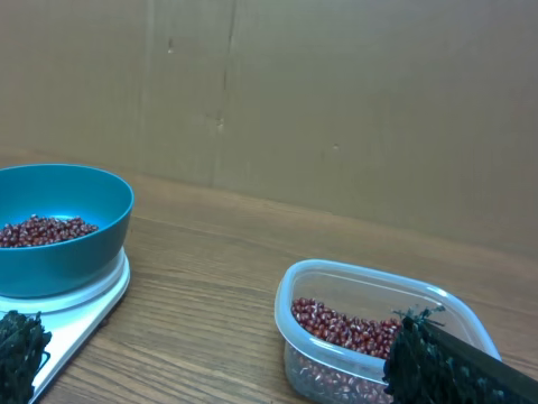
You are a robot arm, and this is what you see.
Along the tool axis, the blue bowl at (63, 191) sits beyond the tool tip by thirty centimetres.
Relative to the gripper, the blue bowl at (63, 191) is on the left.
